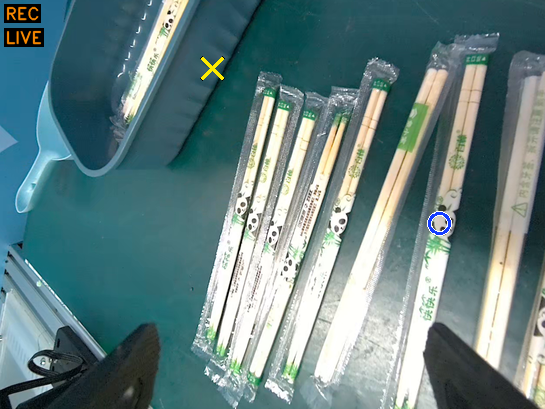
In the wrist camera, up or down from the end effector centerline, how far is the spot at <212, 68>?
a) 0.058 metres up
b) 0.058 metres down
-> a
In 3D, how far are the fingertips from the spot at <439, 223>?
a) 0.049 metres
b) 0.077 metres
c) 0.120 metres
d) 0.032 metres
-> c
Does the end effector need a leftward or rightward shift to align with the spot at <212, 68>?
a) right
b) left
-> b
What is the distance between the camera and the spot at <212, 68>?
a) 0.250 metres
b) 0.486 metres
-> a
